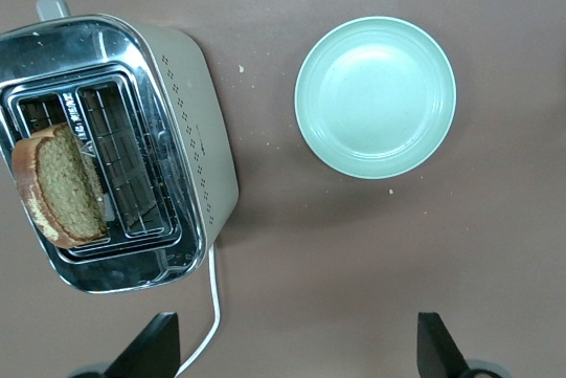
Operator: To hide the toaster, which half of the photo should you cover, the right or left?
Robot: left
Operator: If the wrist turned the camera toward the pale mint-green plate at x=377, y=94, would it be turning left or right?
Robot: right
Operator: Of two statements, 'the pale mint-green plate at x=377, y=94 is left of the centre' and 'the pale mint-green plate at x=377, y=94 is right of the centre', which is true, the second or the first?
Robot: the second
